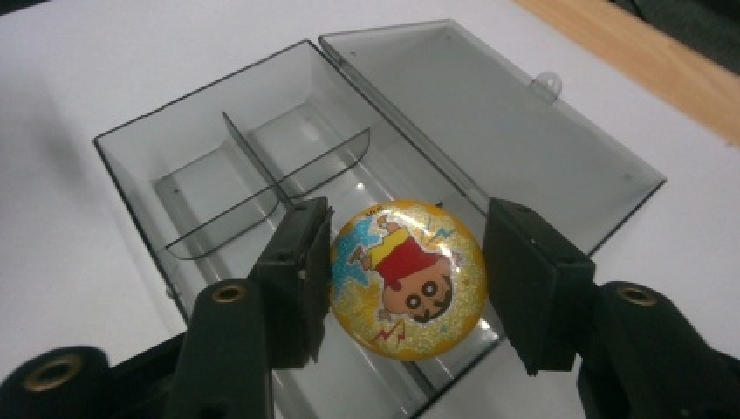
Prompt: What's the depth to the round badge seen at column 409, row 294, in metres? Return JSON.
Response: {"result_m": 0.09}

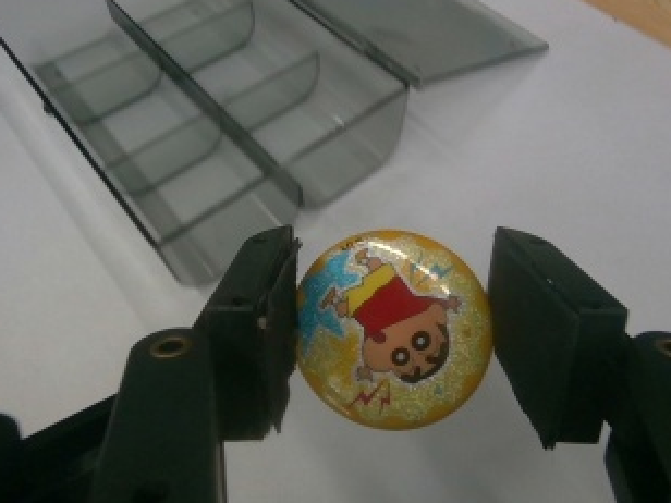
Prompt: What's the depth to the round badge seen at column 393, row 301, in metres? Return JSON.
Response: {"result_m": 0.09}

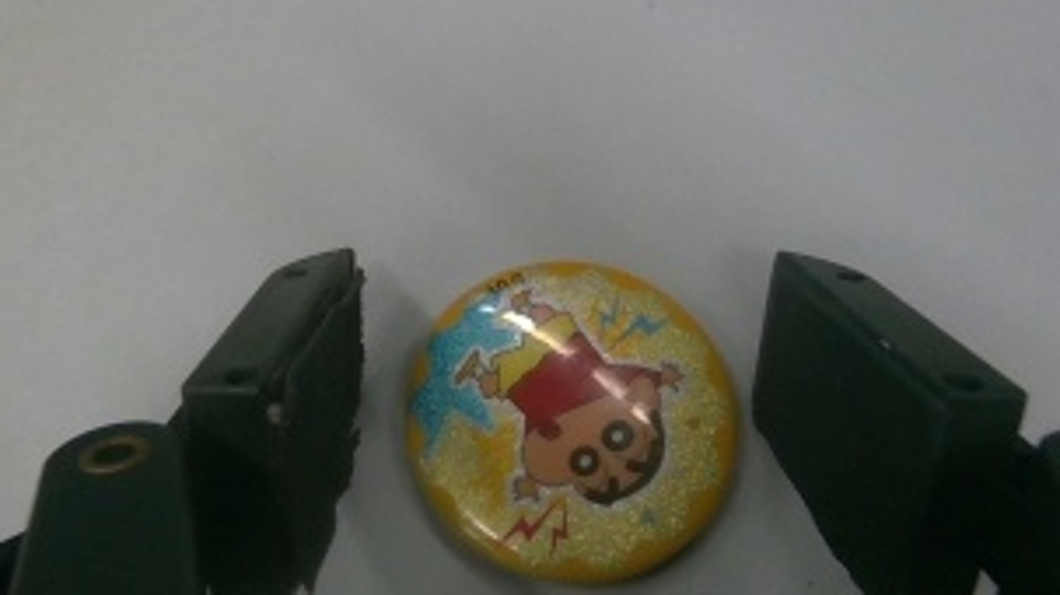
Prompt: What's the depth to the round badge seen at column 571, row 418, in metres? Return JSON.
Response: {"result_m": 0.10}

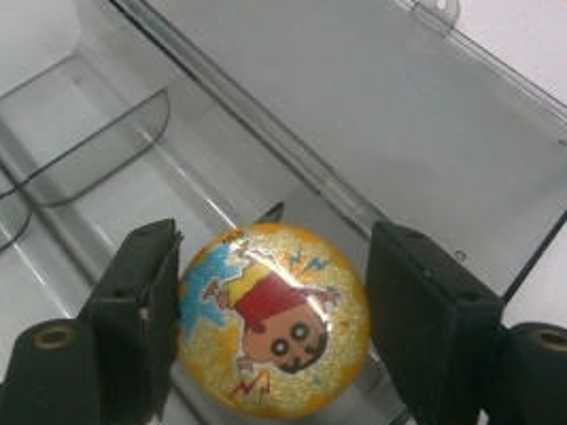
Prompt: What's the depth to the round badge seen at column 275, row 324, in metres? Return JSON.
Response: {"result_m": 0.09}

